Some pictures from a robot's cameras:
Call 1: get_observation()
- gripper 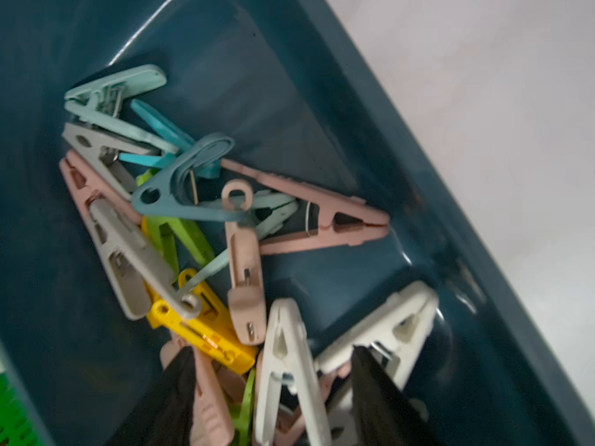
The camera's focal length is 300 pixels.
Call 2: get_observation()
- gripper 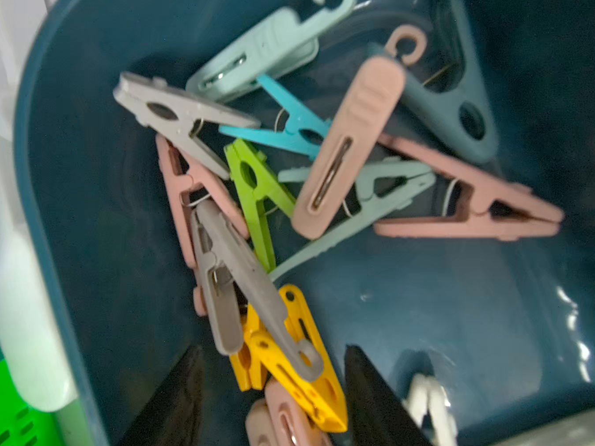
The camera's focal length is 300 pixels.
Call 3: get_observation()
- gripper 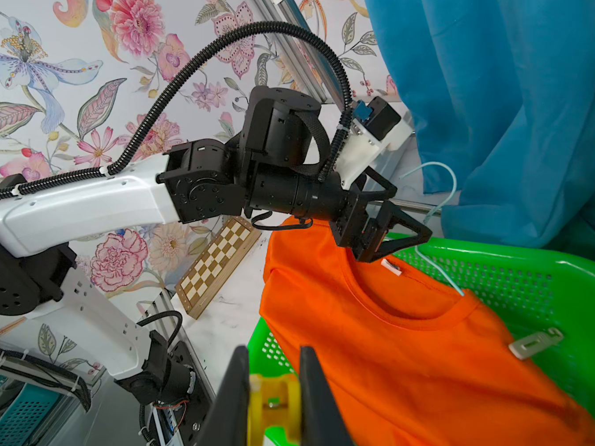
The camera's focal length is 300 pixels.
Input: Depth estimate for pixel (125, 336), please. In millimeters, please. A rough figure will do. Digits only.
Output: 438
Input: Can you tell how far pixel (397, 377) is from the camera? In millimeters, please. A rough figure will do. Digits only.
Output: 340
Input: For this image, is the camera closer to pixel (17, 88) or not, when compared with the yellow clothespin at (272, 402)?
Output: no
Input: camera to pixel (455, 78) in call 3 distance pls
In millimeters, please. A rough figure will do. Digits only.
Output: 359
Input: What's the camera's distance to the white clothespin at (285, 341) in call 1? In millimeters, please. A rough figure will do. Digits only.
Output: 138
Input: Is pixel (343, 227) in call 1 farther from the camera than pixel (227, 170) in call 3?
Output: no
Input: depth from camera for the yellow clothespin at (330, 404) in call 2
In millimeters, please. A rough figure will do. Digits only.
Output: 120
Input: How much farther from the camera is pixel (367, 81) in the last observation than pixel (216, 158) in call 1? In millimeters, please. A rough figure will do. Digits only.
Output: 657
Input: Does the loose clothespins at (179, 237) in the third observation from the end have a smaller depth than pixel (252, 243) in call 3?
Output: yes
